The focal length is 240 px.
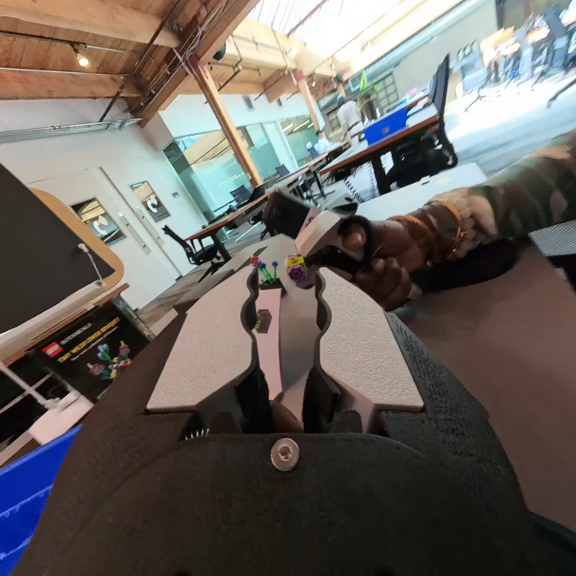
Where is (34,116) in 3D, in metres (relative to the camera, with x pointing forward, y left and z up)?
(3.479, 3.652, 2.464)

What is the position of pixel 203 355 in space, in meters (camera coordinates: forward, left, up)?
(0.076, 0.026, -0.021)

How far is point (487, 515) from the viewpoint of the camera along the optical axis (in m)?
0.044

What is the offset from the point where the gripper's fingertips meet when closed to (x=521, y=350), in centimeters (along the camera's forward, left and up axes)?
(2.6, -16.4, -5.3)

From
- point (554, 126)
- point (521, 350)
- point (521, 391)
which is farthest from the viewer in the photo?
point (554, 126)

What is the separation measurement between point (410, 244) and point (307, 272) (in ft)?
0.409

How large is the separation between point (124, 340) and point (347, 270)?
385mm

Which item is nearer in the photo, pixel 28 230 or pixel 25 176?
pixel 28 230

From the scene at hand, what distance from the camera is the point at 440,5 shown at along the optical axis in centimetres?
462.7

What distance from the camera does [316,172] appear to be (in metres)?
4.744

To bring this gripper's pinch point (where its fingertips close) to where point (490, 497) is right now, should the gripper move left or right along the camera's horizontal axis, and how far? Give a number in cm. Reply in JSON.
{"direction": "right", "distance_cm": 4.0}

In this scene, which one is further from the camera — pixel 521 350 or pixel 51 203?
pixel 51 203

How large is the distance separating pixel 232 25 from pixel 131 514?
5.185 m

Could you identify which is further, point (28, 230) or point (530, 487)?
point (28, 230)

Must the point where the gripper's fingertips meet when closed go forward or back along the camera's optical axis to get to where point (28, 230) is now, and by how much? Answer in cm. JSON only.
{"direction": "forward", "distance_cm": 28.9}

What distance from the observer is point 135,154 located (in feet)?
15.603

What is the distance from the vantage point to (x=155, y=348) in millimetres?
78

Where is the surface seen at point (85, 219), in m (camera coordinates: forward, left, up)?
(3.984, 3.341, 1.125)

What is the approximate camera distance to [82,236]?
49.0 cm

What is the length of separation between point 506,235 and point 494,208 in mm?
35

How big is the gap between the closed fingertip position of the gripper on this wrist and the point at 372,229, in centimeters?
9.5

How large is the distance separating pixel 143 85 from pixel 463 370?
619.3 cm

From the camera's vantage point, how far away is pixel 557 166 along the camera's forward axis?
0.219m

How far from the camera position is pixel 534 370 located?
0.155m

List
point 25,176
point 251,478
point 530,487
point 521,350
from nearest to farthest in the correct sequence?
point 251,478, point 530,487, point 521,350, point 25,176

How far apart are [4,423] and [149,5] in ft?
15.881

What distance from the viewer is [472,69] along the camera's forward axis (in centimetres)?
467.6
